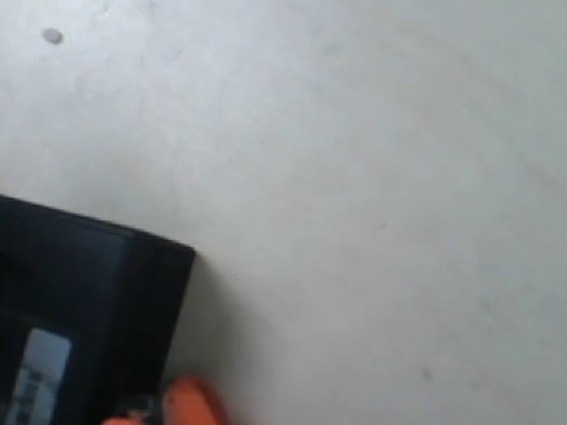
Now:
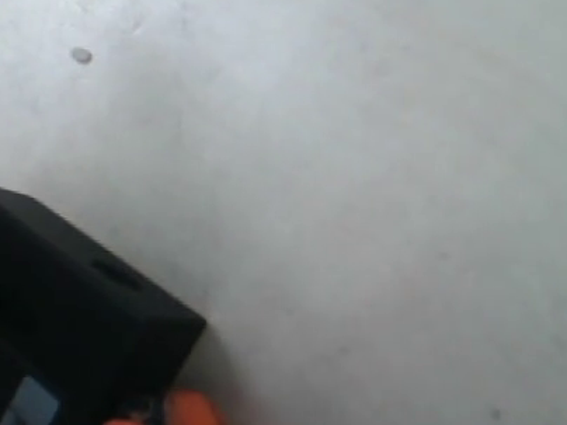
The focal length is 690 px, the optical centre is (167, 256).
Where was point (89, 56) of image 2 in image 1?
[59, 37]
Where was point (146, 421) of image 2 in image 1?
on the gripper
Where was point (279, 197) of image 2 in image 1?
[233, 172]
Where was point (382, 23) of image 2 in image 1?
[334, 7]
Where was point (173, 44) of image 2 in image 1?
[139, 26]
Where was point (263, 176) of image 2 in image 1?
[218, 151]
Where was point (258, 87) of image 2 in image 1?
[218, 67]
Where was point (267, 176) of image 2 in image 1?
[222, 151]
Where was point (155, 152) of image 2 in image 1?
[118, 129]
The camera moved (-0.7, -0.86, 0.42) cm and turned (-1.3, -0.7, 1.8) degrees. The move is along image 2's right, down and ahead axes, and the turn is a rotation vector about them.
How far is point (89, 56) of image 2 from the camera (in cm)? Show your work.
Same point in image 1: (59, 37)
Lens distortion: small
With the camera's turn undone = (59, 37) rotated by (1.3, 0.7, -1.8) degrees = (60, 23)
Parallax in y = 23 − 56 = -33 px
Pixels from centre = 23 − 256 = -233 px
Depth = (focal length × move down − pixels from centre × move ahead) ÷ parallax = (690 × (-0.86) − (-233) × 0.42) ÷ (-33) = (-593.4 − (-97.86)) ÷ (-33) = -495.54 ÷ (-33) = 15.0 cm
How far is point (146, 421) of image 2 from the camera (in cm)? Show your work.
Same point in image 1: it moves with the camera, so can't triangulate
Depth by eye ≈ 10.3 cm
